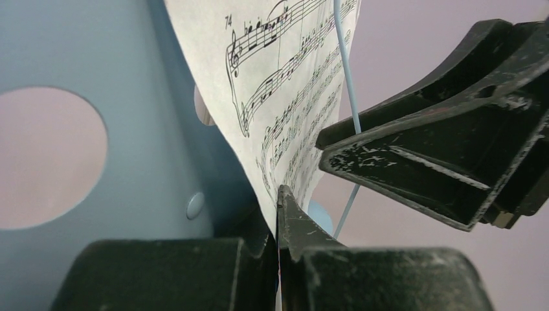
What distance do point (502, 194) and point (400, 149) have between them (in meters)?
0.057

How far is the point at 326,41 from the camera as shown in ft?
0.521

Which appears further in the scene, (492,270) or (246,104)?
(492,270)

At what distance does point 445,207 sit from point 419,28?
44.7 centimetres

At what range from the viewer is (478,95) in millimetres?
121

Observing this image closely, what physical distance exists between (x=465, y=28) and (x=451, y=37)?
23mm

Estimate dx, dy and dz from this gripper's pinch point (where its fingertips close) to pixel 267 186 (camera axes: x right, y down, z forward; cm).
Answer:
(-0.4, -0.8, -4.4)

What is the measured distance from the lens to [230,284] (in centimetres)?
3.1

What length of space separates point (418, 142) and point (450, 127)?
0.051ft

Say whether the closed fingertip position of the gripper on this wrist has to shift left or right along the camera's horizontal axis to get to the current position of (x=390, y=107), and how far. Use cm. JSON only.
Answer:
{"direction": "right", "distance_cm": 6.3}

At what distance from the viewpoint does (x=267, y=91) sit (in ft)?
0.334

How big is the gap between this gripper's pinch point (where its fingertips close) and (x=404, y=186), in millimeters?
65

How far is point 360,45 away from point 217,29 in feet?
1.746

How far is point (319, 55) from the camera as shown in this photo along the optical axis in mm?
154

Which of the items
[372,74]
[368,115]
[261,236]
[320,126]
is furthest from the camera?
[372,74]

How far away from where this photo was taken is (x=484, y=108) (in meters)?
0.125

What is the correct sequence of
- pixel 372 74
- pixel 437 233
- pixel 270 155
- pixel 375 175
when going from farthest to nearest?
1. pixel 437 233
2. pixel 372 74
3. pixel 375 175
4. pixel 270 155

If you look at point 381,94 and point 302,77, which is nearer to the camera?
point 302,77

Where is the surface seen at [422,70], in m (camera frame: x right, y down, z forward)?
(0.258, -0.153, 0.499)

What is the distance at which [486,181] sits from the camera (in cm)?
12.9

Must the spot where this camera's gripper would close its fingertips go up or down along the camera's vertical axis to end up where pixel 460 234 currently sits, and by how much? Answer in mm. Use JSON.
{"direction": "down", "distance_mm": 146}

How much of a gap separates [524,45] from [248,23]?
0.123 meters

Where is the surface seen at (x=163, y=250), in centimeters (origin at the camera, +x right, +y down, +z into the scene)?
(-1.4, 1.1, 3.3)

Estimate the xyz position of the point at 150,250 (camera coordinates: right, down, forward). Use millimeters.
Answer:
(-15, 11, 33)

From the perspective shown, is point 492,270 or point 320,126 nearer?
point 320,126

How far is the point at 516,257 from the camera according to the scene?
1.752 feet

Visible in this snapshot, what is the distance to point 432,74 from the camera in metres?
0.165
